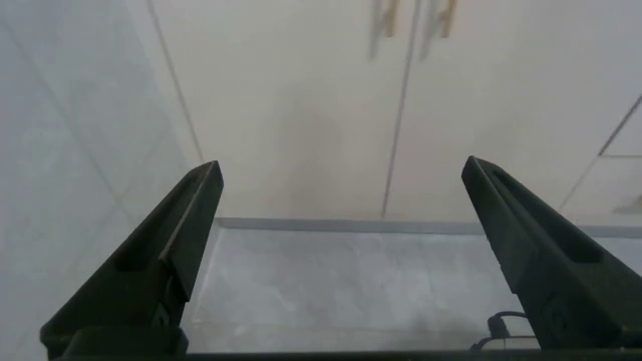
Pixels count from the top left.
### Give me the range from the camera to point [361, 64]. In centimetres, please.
52.1cm

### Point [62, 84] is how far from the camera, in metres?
0.372m

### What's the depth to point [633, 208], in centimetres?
70.8cm

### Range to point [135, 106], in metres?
0.505m

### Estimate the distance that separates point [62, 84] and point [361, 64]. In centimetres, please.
39.8cm

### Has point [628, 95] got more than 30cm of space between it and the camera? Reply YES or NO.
YES

